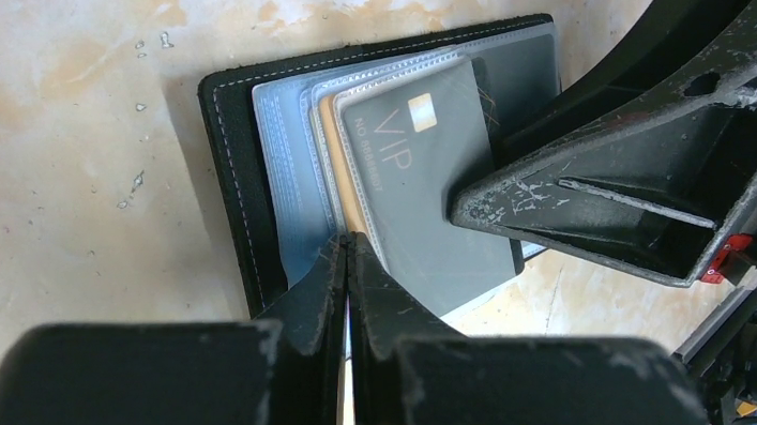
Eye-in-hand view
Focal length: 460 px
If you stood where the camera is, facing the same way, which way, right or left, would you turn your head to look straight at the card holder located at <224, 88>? left
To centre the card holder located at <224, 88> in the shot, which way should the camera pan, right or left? left
